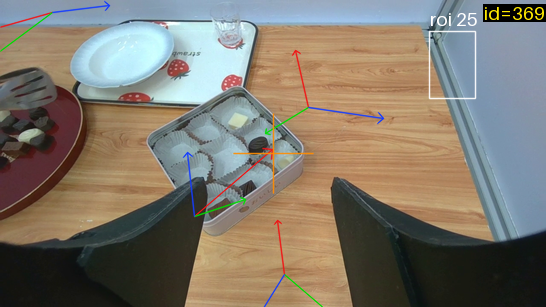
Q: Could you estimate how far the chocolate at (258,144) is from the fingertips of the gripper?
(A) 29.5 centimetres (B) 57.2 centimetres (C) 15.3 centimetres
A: A
